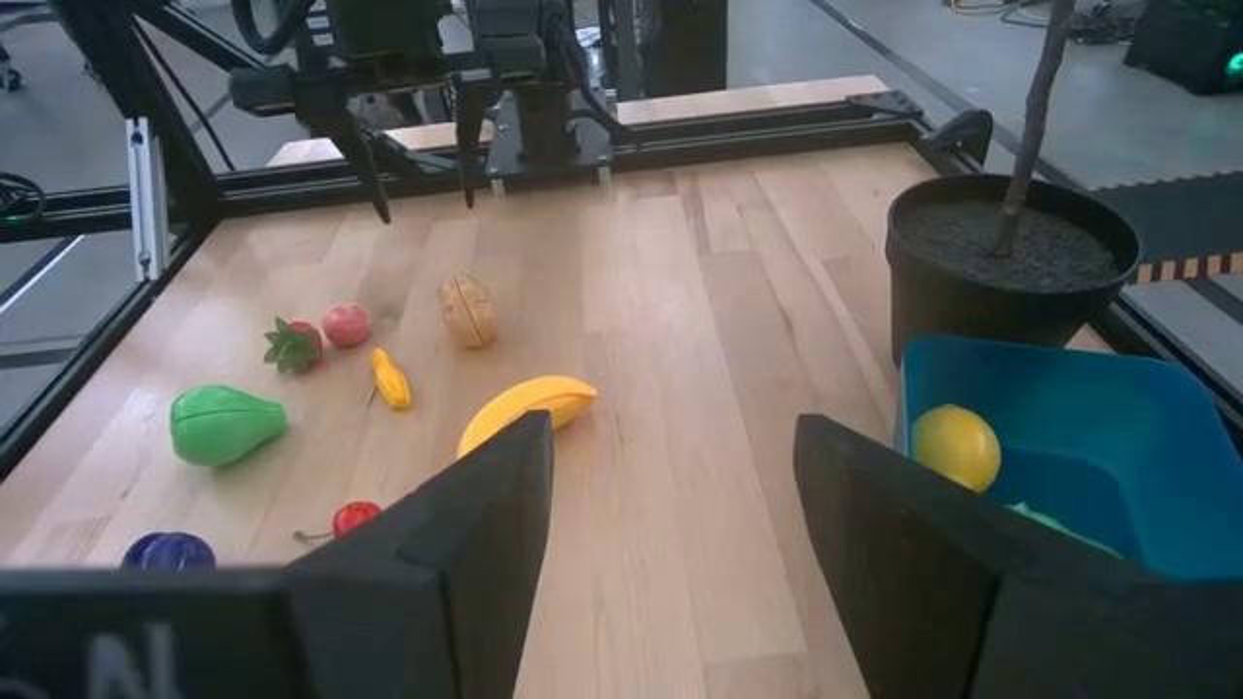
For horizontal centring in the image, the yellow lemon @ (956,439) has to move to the left.
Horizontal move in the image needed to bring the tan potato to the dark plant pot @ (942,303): right.
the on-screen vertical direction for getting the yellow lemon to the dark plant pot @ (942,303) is up
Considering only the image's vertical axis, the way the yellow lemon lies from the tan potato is down.
